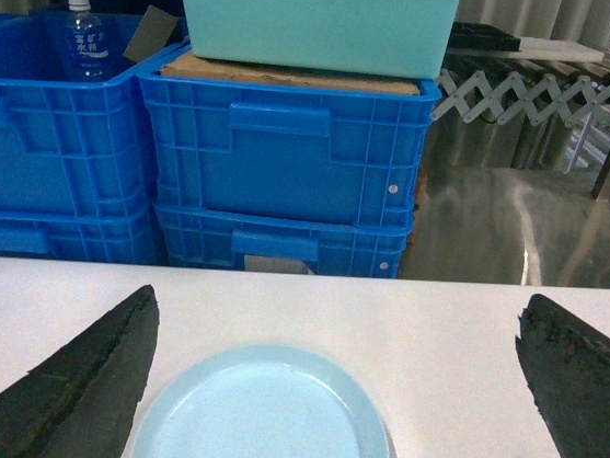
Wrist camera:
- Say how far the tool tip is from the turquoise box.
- Estimated at 17.4 in.
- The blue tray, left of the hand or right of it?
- Left, as far as I can tell.
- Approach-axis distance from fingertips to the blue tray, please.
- About 5.9 in.
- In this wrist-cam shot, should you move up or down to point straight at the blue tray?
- Direction: down.
